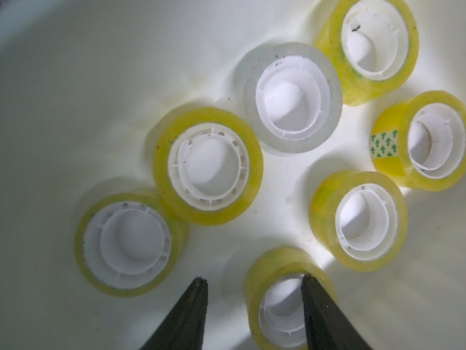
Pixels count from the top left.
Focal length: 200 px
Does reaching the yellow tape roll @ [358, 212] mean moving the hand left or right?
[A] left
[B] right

B

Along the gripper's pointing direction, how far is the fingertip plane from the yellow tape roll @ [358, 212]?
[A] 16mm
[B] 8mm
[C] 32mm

C

